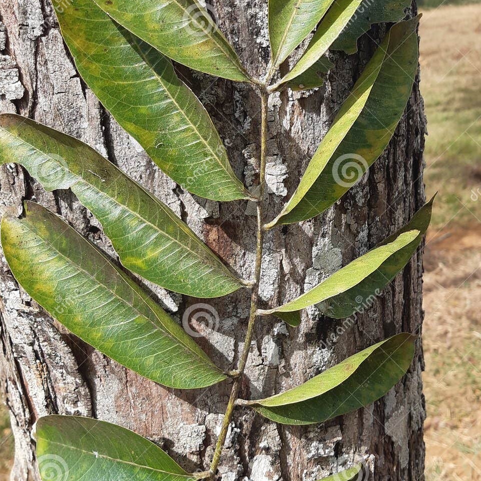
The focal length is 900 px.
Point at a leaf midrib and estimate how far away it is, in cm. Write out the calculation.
Position in the image: (136, 212)
Endpoints: (5, 129), (234, 276)
Span in pixels = √((234 − 5)² + (276 − 129)²) = 272 px
Actual span ≈ 11.3 cm
Depth = focal length × actual span ÷ span in pixels = 900 × 11.3 ÷ 272 = 37.4 cm
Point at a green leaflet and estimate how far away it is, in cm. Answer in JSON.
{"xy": [143, 93], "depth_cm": 36.3}
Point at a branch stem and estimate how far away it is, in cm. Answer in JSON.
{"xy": [234, 383], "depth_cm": 40.3}
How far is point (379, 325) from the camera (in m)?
0.43
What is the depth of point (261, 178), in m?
0.38
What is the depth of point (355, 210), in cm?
40.5
